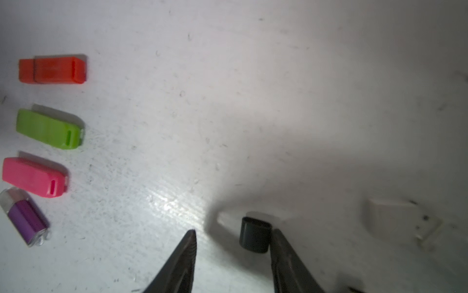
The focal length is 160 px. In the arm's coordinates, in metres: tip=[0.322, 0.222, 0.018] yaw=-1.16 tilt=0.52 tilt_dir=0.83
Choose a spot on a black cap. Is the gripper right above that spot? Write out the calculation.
Black cap: pixel (256, 229)
Where the gripper would land: (236, 232)
Offset right in the image: about 0.013 m
Offset up in the image: about 0.006 m
Image right, in the arm's axes = (cos(yaw), sin(yaw)) = (cos(-1.16), sin(-1.16)) = (0.399, -0.917)
Image up, in the arm's axes = (-sin(yaw), cos(yaw)) = (0.917, 0.399)
Move = offset right * image right + offset up * image up = 0.013 * (0.399, -0.917) + 0.006 * (0.917, 0.399) = (0.011, -0.010) m
New position = tip + move = (0.322, 0.222) + (0.011, -0.010) = (0.333, 0.212) m
Distance to move = sqrt(0.011^2 + (-0.010)^2) = 0.015 m
Lined up (within 0.02 m)? 0.015 < 0.02, so yes
